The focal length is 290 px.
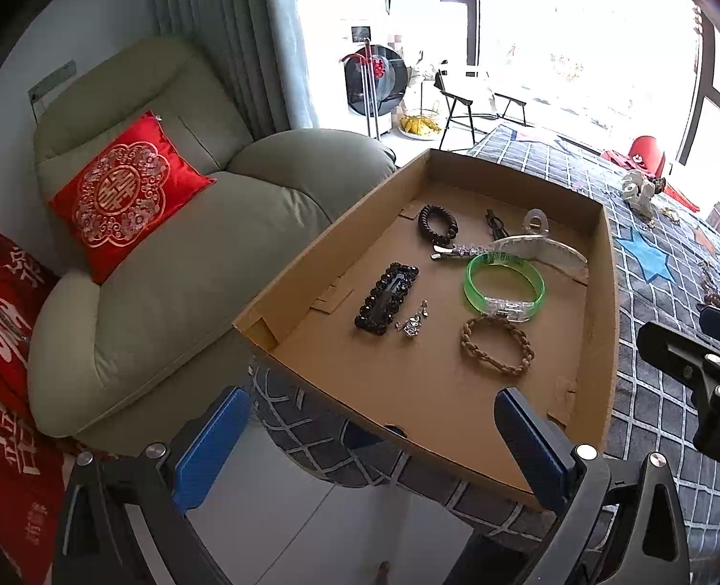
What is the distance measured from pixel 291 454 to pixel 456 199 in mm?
357

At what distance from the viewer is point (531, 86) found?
1.49 meters

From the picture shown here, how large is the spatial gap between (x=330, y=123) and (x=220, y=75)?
475 mm

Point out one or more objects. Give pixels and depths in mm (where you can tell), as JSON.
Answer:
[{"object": "small black clip", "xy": [494, 223], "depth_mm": 306}, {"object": "green armchair", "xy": [185, 244], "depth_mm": 498}, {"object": "small silver charm", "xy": [413, 323], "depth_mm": 228}, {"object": "red cushion", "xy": [124, 192]}, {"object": "shallow cardboard tray", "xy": [600, 311], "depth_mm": 185}, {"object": "braided brown bracelet", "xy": [497, 343]}]

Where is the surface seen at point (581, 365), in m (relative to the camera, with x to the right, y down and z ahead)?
(0.177, 0.057, 0.181)

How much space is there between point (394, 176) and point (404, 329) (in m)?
0.17

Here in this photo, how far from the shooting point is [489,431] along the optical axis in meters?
0.17

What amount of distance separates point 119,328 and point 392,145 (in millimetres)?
1879

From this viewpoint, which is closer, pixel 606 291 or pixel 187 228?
pixel 606 291

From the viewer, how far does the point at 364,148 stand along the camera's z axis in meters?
0.59

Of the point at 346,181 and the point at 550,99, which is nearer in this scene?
the point at 346,181

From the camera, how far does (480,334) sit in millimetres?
219

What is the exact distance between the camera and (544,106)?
5.023 ft

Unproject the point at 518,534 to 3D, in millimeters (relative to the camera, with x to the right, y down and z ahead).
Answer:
(104, 160, 123)

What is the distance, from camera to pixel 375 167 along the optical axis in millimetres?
572

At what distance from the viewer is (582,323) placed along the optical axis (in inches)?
8.33

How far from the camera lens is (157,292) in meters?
0.43

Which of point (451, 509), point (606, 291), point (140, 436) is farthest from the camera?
point (140, 436)
